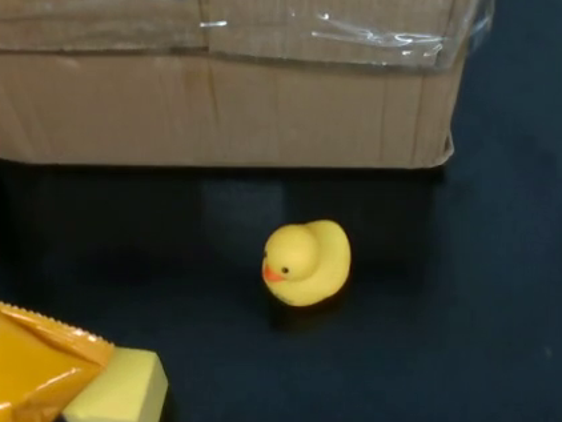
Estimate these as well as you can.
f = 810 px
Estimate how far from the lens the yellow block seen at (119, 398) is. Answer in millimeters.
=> Roughly 369 mm.
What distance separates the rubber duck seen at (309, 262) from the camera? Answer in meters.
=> Roughly 0.416 m.
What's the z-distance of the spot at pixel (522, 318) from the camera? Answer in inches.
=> Roughly 16.8 in.
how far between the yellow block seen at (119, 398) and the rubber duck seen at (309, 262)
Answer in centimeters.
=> Roughly 11.6 cm.
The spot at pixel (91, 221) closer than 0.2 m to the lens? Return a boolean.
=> False
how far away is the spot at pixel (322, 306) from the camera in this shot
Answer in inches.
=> Roughly 17.2 in.
